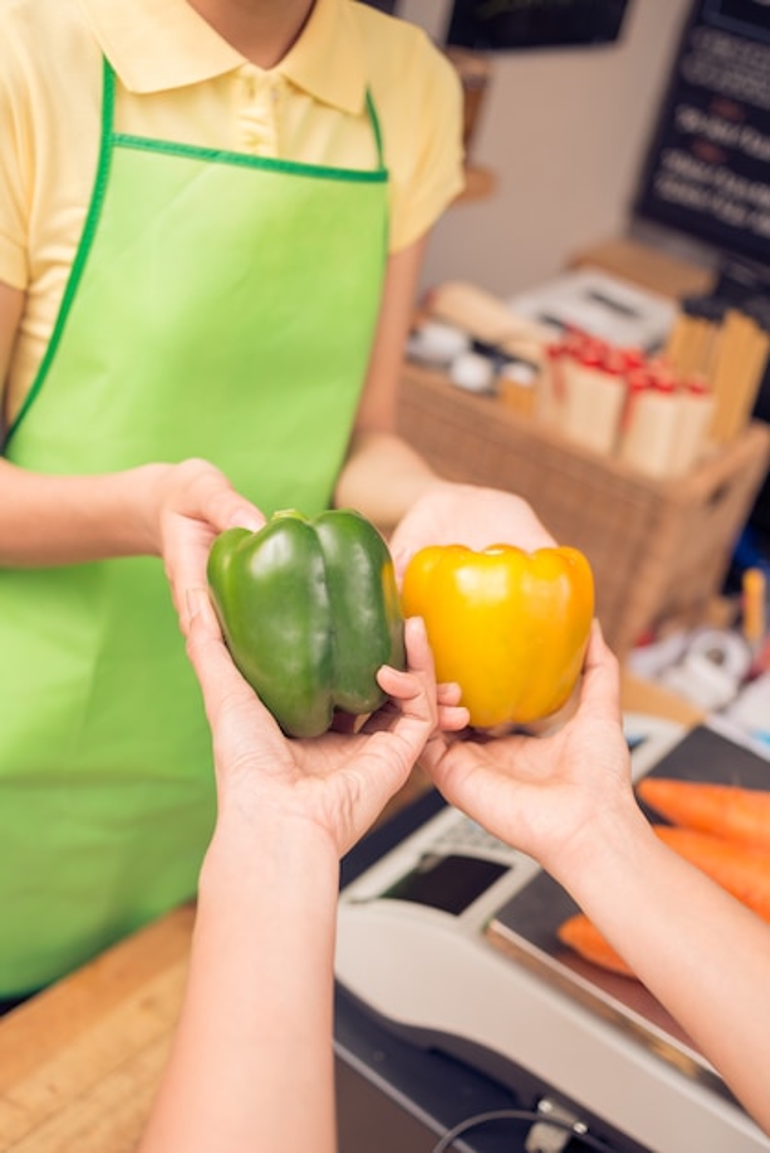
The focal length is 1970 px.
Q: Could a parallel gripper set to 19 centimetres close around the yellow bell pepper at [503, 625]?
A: Yes.
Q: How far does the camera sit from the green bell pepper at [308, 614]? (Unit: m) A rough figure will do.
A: Somewhere near 0.84 metres.
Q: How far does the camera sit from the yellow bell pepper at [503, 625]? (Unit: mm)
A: I'd estimate 912 millimetres.
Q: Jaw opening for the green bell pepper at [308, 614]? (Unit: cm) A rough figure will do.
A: It measures about 9 centimetres.
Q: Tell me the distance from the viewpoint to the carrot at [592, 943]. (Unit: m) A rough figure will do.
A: Somewhere near 0.87 metres.
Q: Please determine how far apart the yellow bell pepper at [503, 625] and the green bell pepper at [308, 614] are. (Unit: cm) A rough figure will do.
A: Close to 11 centimetres.
